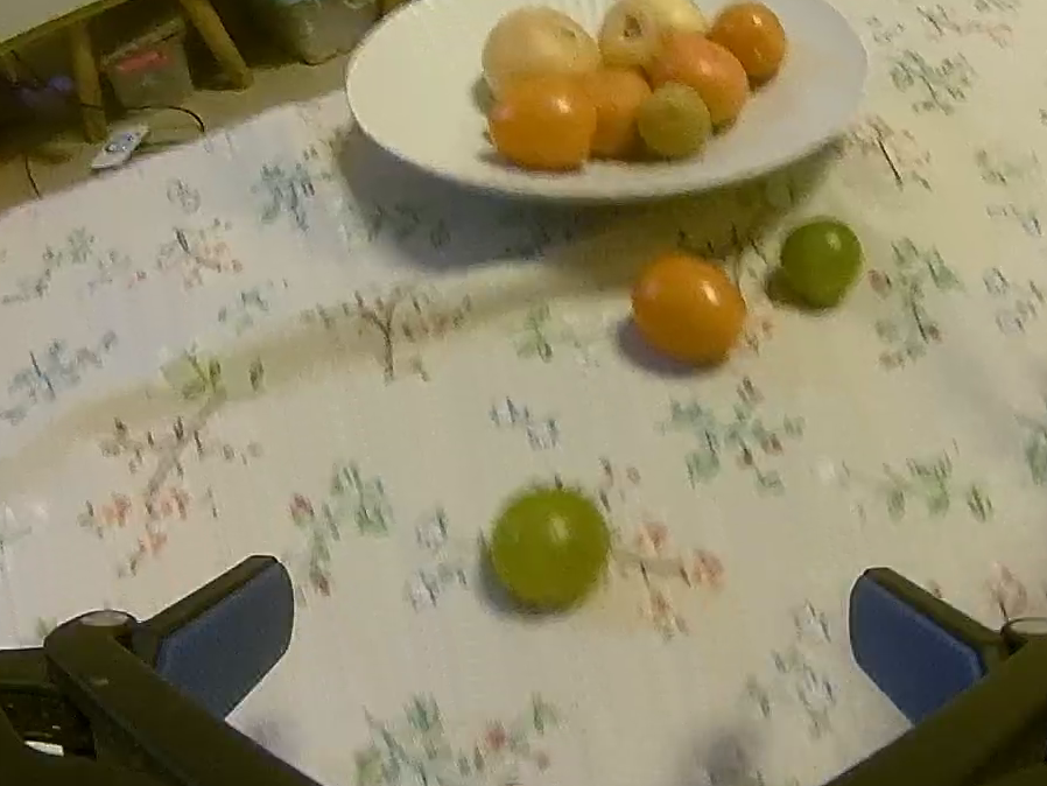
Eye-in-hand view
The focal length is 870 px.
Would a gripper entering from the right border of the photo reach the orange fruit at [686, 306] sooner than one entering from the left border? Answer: yes
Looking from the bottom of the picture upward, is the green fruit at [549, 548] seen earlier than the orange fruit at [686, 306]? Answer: yes
